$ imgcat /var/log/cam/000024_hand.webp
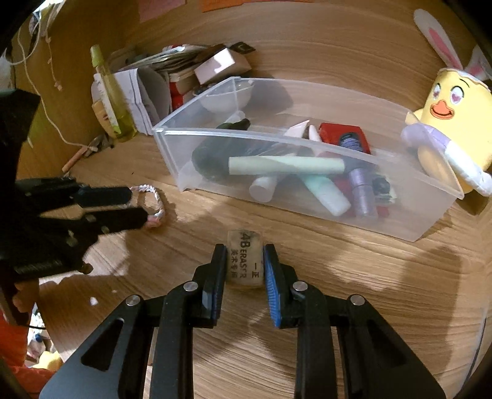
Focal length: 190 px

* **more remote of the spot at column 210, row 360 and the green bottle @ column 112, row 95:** the green bottle @ column 112, row 95
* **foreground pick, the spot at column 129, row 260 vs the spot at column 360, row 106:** the spot at column 129, row 260
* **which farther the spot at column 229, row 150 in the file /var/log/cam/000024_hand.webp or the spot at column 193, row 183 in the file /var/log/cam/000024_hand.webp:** the spot at column 193, row 183 in the file /var/log/cam/000024_hand.webp
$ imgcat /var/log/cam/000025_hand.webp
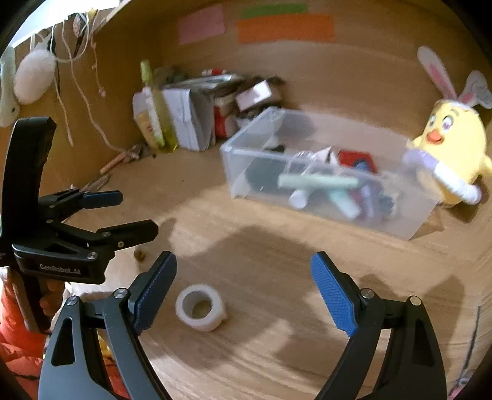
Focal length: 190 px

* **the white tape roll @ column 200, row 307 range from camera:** 154 millimeters
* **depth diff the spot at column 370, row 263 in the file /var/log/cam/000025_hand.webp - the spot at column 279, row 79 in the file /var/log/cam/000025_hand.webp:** -164 millimeters
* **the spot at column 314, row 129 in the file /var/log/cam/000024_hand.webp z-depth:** 219 millimeters
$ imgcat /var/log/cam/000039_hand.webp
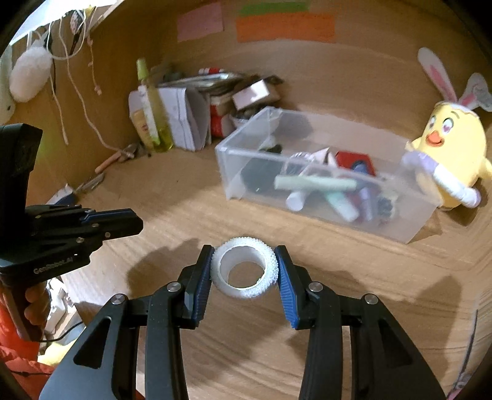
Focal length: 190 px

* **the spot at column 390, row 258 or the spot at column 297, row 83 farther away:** the spot at column 297, row 83
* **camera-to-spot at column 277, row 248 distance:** 111 millimeters
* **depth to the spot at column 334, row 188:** 171 millimeters
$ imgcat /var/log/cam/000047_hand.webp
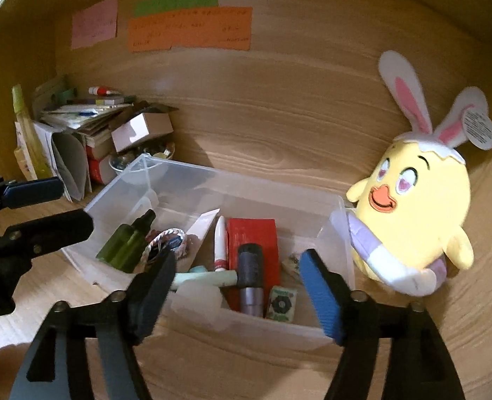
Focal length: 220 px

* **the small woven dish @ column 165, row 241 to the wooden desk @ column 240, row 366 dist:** 153 millimeters
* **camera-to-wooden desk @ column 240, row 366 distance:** 154 millimeters
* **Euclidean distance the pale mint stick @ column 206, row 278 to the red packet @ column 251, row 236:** 73 millimeters
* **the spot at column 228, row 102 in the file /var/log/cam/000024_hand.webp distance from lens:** 231 millimeters
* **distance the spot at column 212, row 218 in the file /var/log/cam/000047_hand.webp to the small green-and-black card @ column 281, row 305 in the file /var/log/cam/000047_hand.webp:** 131 millimeters
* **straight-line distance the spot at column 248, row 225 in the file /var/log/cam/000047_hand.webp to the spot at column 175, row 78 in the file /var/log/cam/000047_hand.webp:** 243 millimeters
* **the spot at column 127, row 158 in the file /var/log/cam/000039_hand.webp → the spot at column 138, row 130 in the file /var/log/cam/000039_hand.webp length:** 77 millimeters
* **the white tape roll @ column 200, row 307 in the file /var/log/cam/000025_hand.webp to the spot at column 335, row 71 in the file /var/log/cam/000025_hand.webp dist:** 429 millimeters
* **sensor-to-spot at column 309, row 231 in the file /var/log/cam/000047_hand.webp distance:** 275 millimeters
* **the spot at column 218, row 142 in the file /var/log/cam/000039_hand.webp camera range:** 383 millimeters
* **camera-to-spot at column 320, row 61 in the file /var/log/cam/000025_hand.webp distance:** 268 millimeters
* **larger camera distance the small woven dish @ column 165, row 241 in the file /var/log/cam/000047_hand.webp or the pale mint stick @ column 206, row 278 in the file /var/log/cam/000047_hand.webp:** the small woven dish
